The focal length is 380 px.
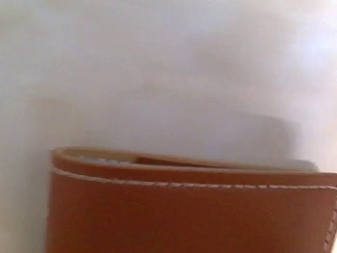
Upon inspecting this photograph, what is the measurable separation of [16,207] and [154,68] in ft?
0.15

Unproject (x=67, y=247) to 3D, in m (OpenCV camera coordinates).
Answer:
(-0.021, 0.025, 0.078)

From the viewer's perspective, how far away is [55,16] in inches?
3.36

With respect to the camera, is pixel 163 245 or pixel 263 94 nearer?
pixel 163 245

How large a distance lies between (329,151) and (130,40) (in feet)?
0.22

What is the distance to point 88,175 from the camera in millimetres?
76

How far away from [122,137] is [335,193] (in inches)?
2.17

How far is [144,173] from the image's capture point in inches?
3.05

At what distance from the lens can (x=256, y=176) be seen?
3.34 inches

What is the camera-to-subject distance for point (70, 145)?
0.09 metres

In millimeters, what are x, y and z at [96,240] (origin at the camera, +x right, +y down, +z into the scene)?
(-15, 24, 78)

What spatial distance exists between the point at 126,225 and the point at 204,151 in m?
0.03

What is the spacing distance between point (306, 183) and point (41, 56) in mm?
68

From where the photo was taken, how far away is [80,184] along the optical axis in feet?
0.25

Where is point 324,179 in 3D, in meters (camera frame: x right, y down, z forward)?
(0.038, 0.013, 0.092)

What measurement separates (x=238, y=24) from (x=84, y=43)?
38 millimetres

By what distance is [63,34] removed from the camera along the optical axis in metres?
0.09

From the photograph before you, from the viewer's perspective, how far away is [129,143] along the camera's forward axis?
95 mm

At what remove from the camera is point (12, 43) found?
3.31 inches
